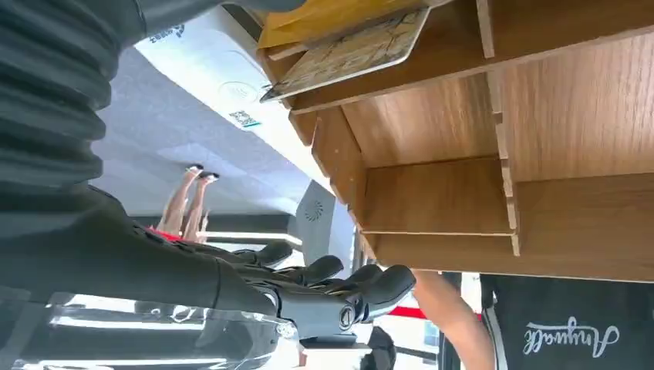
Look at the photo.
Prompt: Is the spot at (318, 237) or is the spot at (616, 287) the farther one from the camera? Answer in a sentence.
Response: Of the spot at (318, 237) and the spot at (616, 287), the one with the larger depth is the spot at (318, 237).

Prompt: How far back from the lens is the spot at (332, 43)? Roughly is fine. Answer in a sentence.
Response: The image puts the spot at (332, 43) at a depth of 6 inches.

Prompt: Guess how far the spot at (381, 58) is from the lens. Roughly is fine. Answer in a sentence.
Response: The spot at (381, 58) sits 4 inches from the camera.

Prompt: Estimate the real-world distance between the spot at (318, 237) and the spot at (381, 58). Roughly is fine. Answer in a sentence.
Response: The actual distance between the spot at (318, 237) and the spot at (381, 58) is close to 51 inches.

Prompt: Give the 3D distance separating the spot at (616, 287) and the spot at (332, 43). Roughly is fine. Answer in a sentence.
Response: A string stretched from the spot at (616, 287) to the spot at (332, 43) would measure 33 inches.

